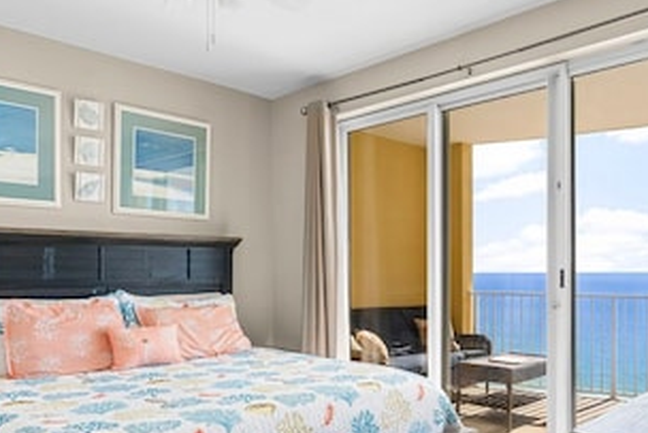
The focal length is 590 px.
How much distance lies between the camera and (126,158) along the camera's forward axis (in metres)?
4.23

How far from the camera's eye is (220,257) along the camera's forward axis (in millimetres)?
4544

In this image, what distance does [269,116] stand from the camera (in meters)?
5.23

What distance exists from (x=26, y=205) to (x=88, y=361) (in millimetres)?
1197

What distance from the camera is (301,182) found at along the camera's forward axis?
487 cm

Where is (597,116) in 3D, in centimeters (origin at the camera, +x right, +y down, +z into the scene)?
(155, -55, 332)

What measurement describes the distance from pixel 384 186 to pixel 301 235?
0.82 meters

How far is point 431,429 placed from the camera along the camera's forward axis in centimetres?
279

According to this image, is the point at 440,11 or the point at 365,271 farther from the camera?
the point at 365,271

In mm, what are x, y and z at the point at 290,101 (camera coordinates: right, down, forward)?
(-261, -933, 5049)

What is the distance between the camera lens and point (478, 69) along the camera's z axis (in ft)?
12.0

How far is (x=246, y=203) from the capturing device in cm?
494

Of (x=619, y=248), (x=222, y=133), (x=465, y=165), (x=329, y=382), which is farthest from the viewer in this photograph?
(x=222, y=133)

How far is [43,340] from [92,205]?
1192 mm

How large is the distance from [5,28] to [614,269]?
386 centimetres

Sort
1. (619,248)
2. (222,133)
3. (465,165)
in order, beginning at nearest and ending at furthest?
1. (619,248)
2. (465,165)
3. (222,133)

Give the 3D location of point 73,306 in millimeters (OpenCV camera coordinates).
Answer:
(-1426, 528, 3429)

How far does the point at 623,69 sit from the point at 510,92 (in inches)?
26.2

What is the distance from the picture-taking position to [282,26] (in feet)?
12.2

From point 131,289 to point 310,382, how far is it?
1831 mm

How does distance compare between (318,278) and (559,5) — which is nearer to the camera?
(559,5)

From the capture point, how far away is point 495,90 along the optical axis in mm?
3712

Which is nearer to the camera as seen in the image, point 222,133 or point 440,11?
point 440,11
